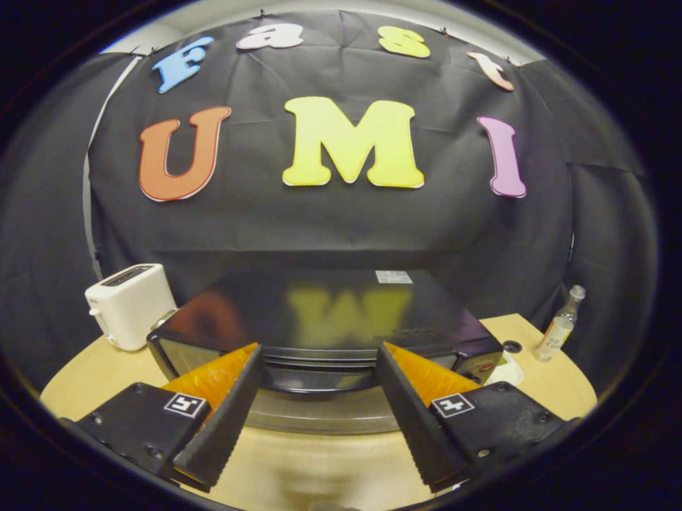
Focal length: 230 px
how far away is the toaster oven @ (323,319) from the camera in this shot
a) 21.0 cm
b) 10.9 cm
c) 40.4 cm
a)
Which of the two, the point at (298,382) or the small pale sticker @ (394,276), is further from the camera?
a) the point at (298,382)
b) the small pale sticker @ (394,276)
b)
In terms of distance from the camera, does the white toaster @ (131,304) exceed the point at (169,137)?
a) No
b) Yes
a)
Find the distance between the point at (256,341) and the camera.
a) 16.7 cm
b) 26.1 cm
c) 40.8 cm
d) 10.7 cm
a)
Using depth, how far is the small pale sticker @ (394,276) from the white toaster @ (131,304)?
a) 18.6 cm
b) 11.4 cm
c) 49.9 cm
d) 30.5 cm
c)
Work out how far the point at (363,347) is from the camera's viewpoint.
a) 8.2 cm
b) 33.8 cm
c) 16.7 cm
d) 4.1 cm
c)
